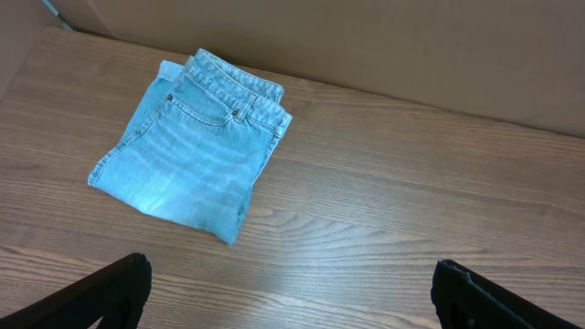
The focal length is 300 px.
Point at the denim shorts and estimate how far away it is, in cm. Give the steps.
Position in the image: (181, 167)
Endpoints: (157, 217), (229, 64)
Span in pixels = sqrt((229 - 157)^2 + (217 - 64)^2) = 169 px
Real span: about 26.3 cm
Depth = focal length * real span / span in pixels = 300 * 26.3 / 169 = 46.7 cm
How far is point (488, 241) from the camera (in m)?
0.502
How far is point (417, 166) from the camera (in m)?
0.531
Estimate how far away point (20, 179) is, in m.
0.448
